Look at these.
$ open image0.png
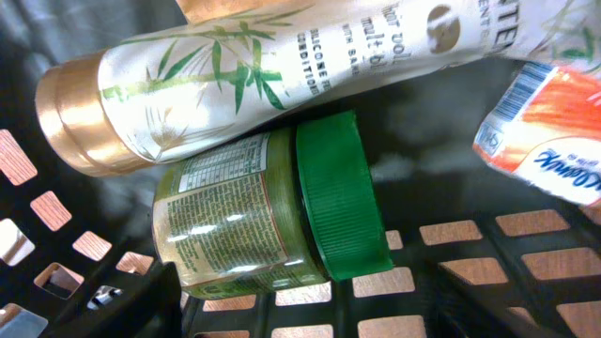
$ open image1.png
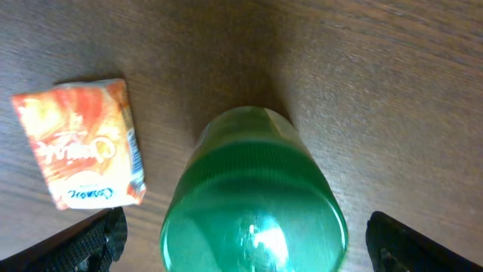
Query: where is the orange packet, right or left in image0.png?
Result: Right.
